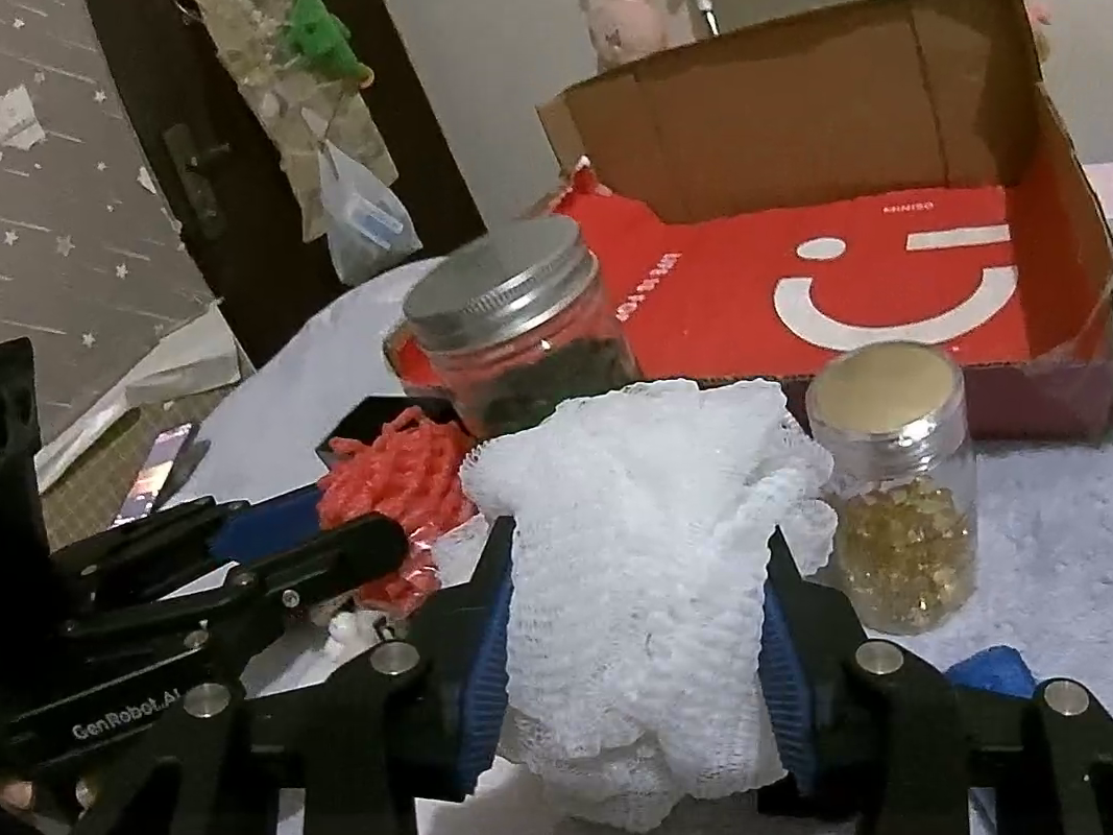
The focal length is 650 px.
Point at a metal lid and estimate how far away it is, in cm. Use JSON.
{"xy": [493, 289], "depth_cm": 16.0}
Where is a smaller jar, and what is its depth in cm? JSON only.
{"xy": [888, 407], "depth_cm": 14.2}
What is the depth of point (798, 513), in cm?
11.3
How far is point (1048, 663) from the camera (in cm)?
13.7
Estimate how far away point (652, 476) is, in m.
0.114
